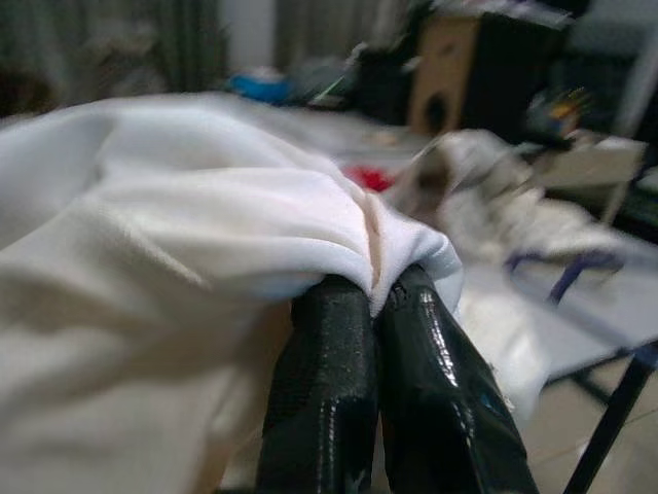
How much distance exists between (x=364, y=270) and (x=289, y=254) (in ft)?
0.046

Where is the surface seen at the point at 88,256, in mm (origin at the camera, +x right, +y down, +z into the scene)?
(-49, 2, 84)

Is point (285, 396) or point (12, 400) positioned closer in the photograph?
point (285, 396)

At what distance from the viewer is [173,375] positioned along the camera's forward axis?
0.302 ft

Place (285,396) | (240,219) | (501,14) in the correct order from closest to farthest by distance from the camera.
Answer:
(285,396) → (240,219) → (501,14)

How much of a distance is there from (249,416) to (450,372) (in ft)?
0.157

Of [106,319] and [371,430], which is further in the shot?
[106,319]

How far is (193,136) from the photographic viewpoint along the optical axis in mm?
112

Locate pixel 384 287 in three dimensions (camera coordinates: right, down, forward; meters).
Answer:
(0.009, 0.007, 0.078)

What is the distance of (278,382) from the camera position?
0.064 metres

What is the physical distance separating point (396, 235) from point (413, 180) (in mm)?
458

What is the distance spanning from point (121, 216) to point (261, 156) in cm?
4.3

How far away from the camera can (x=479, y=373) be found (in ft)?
0.210

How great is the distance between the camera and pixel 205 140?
113 mm

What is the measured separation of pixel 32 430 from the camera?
89 millimetres

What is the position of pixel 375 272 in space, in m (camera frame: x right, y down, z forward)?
(0.008, 0.005, 0.080)

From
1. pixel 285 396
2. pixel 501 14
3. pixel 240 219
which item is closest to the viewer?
pixel 285 396

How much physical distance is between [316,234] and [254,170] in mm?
30

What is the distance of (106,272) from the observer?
0.083 m

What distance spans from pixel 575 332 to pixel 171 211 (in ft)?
1.481

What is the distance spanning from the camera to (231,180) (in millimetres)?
93

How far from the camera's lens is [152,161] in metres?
0.112
